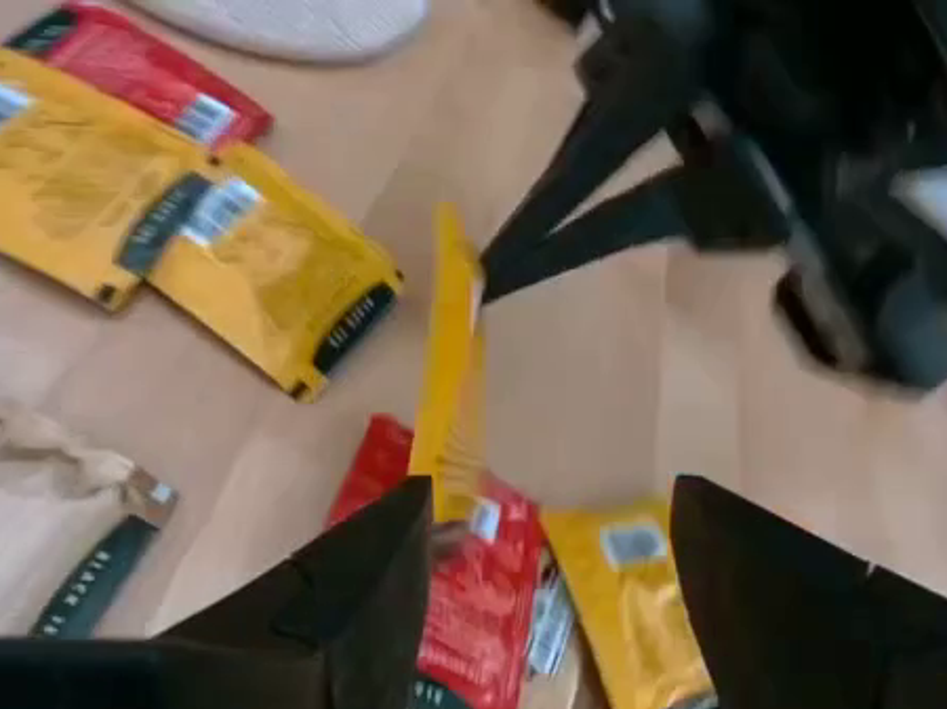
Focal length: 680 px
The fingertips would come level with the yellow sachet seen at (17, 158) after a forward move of 10.0 centimetres.
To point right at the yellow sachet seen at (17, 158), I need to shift 13.6 centimetres left and 5.1 centimetres up.
